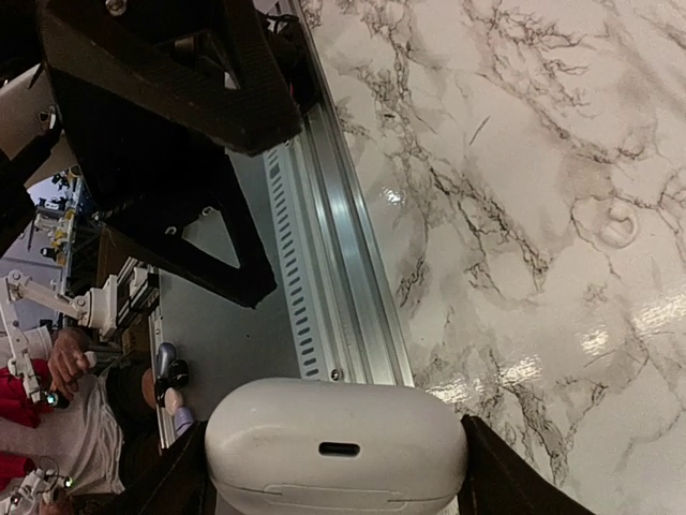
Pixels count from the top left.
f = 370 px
**From where this photo was taken, how far away is pixel 230,26?
Options: 2.2 inches | 3.4 inches | 7.7 inches | 5.1 inches**
3.4 inches

**Along the viewing direction, how far away is pixel 147,254?
Options: 9.1 inches | 5.4 inches**
5.4 inches

**If you stretched a string from pixel 319,263 straight to pixel 147,254, how long would it be?
Options: 19.1 inches | 9.2 inches**
9.2 inches

**What's the camera-distance offset of pixel 319,263 beyond pixel 188,47?
Options: 6.0 inches | 9.3 inches**
9.3 inches

**From where this photo was taken, how far away is pixel 377,340?
Options: 11.8 inches | 7.3 inches**
11.8 inches

